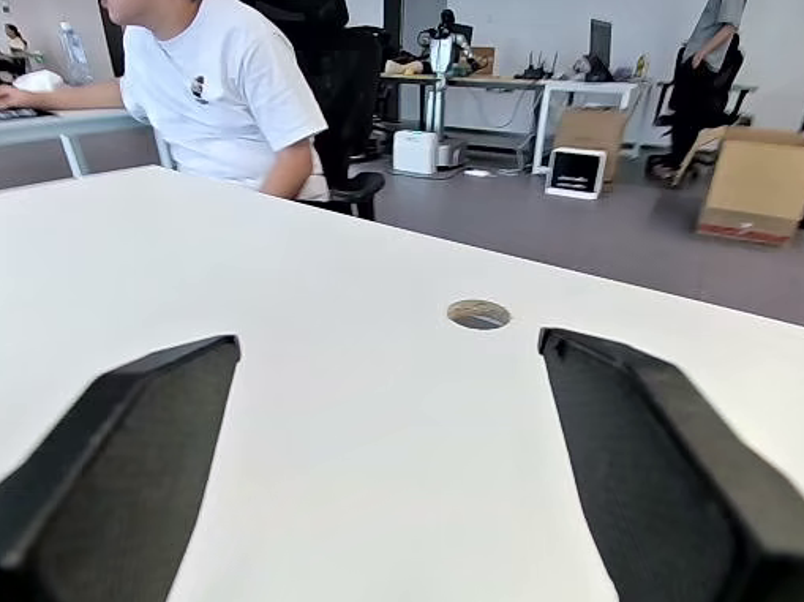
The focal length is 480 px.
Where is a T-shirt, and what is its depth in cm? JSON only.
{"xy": [223, 94], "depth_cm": 97.4}
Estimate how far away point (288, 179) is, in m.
1.02
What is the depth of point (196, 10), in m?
0.96
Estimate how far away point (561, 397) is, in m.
0.09
